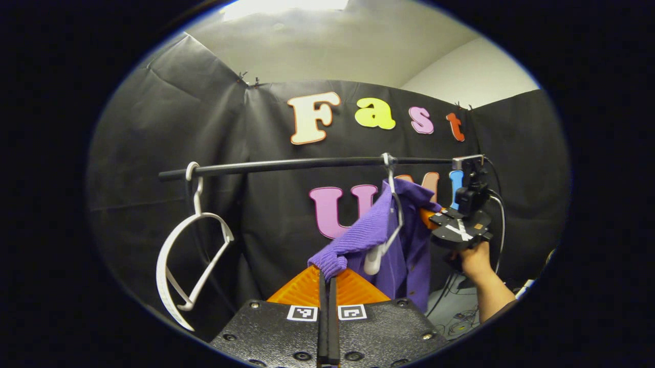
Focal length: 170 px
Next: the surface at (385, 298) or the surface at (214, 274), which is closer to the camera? surface at (385, 298)
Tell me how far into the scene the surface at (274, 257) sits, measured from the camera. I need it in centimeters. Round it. 66
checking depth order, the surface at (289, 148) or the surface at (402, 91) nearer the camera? surface at (289, 148)
